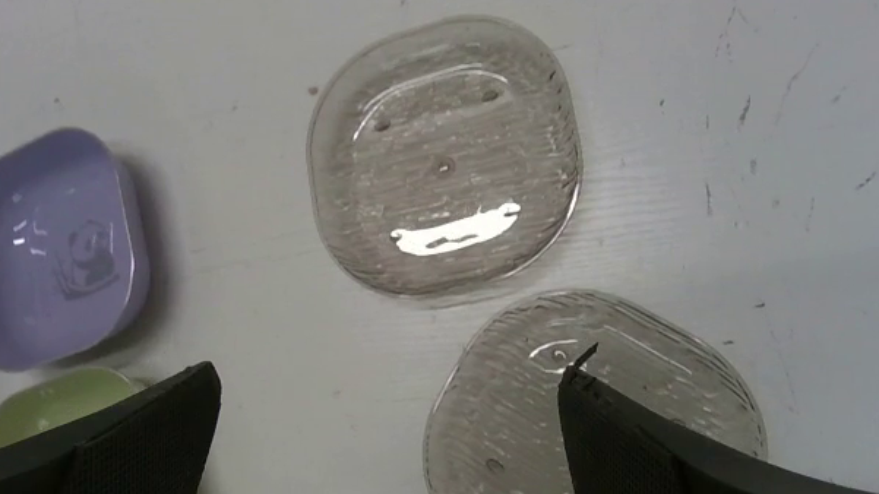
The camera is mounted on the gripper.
For the fingertips to be even with the purple plate at (51, 256), the arm must advance 20 cm.
The purple plate at (51, 256) is positioned to the gripper's left.
In the pointing direction, the distance still to close between the jaws and the greyish translucent plate at (445, 145) is 19 cm.
